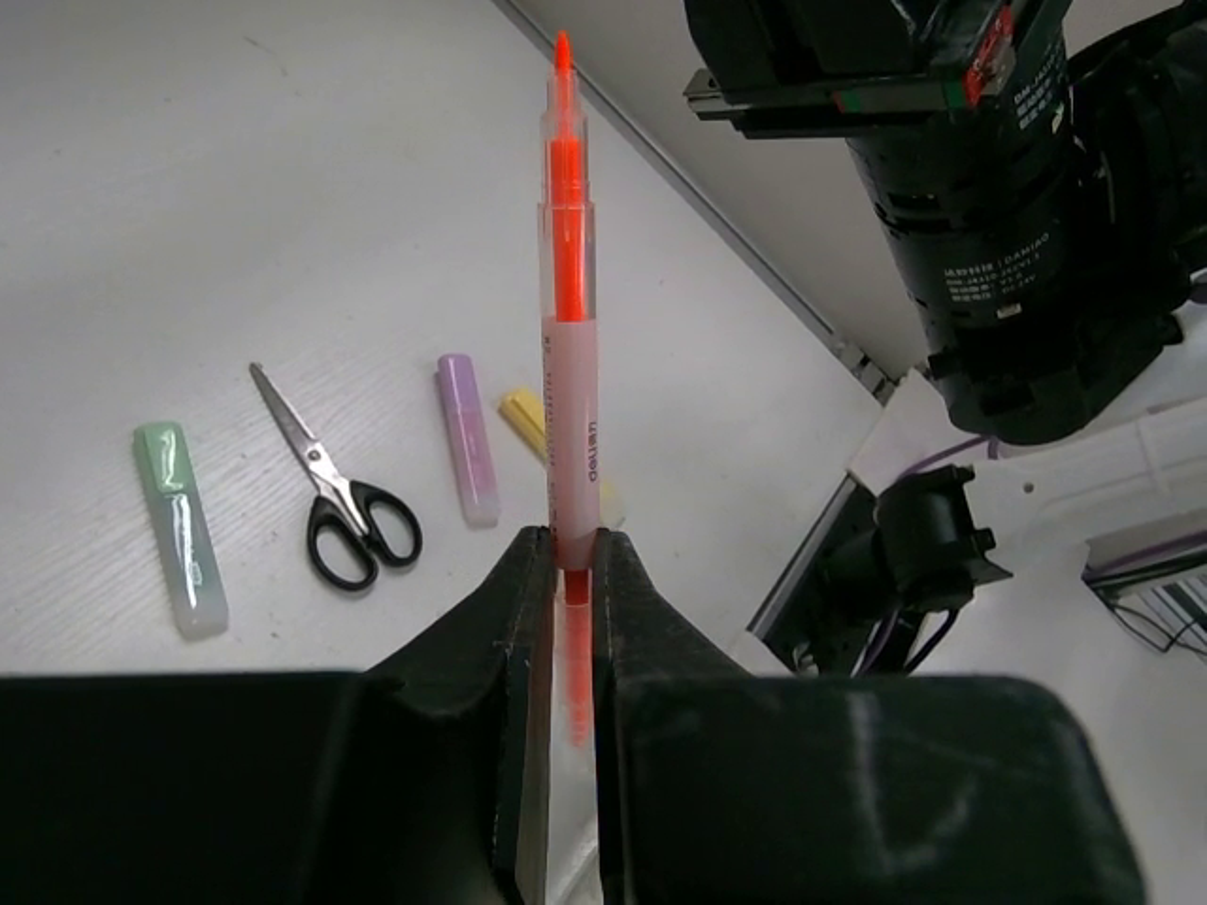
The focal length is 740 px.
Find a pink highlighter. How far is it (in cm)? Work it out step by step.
Location: (455, 368)
Edge pixels: (452, 356), (485, 526)
Size in pixels = √((485 - 452)² + (526 - 356)²) = 173 px
Physical size ≈ 11.8 cm
Distance from the camera = focal length · physical size / size in pixels = 740 · 11.8 / 173 = 50.5 cm
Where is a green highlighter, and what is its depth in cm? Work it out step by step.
Location: (161, 451)
Edge pixels: (154, 422), (207, 636)
Size in pixels = √((207 - 154)² + (636 - 422)²) = 220 px
Physical size ≈ 12.0 cm
Distance from the camera = focal length · physical size / size in pixels = 740 · 12.0 / 220 = 40.4 cm
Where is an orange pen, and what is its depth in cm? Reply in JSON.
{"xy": [568, 215], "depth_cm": 12.2}
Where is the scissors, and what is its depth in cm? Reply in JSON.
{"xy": [342, 510], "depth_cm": 43.3}
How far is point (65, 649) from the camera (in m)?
0.35
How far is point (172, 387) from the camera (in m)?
0.42
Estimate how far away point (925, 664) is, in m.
0.59
